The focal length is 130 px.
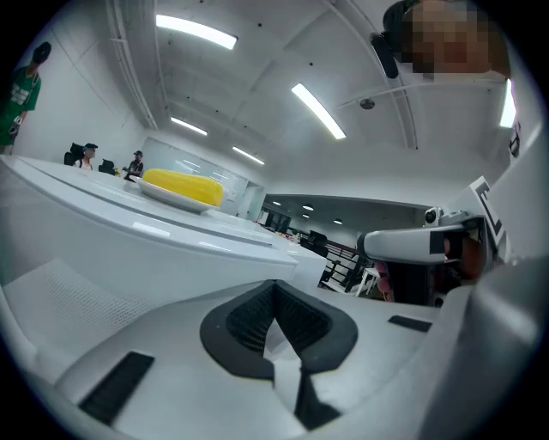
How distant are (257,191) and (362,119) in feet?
14.368

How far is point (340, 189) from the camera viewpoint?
10.069ft

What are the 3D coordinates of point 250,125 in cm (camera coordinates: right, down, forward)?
(-75.1, -302.4, 372.0)

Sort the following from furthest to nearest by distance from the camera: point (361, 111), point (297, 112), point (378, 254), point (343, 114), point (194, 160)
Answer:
point (194, 160)
point (297, 112)
point (343, 114)
point (361, 111)
point (378, 254)

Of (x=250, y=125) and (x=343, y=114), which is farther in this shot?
(x=250, y=125)

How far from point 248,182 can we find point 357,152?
4146 millimetres

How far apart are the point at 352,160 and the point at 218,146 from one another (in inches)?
184.02

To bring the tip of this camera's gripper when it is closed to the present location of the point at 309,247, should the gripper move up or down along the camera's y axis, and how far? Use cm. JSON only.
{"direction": "down", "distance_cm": 38.2}

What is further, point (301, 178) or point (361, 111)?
point (301, 178)

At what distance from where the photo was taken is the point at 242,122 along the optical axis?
3.652 meters

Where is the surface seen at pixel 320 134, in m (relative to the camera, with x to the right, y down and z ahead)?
(1.309, -2.340, 3.168)

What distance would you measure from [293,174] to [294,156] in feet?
2.661

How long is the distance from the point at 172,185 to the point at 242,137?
523.5 cm

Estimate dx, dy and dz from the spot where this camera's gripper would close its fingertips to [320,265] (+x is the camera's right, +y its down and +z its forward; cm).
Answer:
(6.1, 1.8, 7.0)

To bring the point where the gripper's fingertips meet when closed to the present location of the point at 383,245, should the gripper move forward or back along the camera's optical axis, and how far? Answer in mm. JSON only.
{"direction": "back", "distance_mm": 22}

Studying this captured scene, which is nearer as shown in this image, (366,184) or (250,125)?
(366,184)

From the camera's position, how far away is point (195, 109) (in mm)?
3172

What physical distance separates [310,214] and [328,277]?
446.4cm

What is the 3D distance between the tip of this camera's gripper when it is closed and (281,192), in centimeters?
494.0

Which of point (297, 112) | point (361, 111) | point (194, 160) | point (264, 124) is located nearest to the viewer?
point (361, 111)

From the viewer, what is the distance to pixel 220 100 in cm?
280.4

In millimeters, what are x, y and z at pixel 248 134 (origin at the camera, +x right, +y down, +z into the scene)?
(-911, -2987, 4146)

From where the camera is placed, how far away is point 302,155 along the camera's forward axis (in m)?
4.448

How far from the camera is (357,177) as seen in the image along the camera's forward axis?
274.3 centimetres

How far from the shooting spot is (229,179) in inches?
194.78

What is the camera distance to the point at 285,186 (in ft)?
15.862

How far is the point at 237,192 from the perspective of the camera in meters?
5.152
